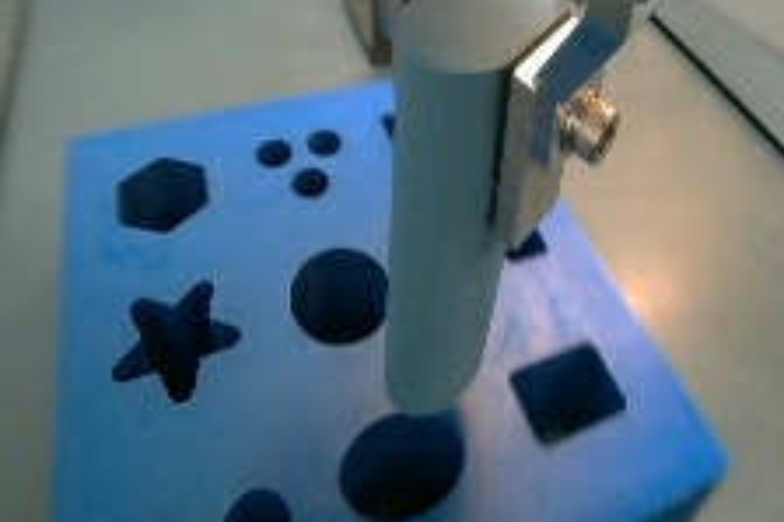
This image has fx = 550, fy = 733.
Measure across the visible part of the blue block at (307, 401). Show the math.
Actual size ≈ 24.0 cm
Opposite edges: (61, 401), (687, 401)
Size in the image = 687 - 61 = 626 px
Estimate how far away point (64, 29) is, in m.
0.415
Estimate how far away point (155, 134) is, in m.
0.279
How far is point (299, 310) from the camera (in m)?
0.248
